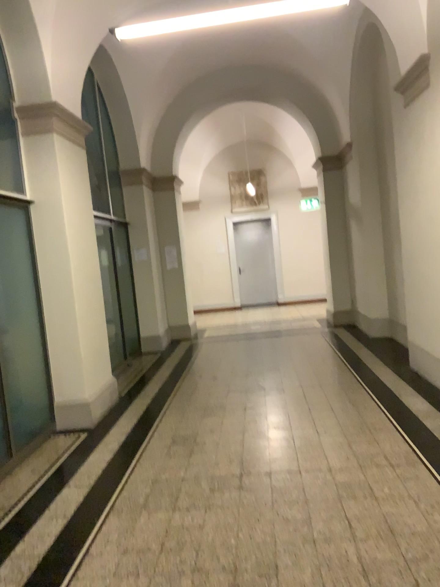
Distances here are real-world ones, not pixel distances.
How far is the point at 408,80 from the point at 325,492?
12.9 ft

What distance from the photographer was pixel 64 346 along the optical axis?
4664 millimetres

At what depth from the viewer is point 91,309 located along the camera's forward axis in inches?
194

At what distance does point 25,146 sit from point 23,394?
87.3 inches

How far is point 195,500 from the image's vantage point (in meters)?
3.03

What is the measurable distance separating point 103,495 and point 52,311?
195cm

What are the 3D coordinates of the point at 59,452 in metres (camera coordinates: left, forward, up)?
(1.31, 4.05, -1.36)

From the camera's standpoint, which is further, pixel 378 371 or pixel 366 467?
pixel 378 371

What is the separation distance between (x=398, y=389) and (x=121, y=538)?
2830mm

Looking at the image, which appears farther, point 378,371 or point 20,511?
point 378,371

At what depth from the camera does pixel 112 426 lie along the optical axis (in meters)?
4.57

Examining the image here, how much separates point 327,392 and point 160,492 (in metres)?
2.19

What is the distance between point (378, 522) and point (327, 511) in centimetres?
28

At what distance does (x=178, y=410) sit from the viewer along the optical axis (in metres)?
4.89

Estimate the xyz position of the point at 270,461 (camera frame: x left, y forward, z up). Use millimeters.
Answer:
(-364, 3477, -1230)

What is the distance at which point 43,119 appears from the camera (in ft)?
14.7

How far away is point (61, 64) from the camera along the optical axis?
4559mm

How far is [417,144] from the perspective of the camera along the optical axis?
183 inches

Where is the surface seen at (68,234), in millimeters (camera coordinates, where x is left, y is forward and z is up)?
(1429, 4672, 505)

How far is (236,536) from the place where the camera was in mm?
2584
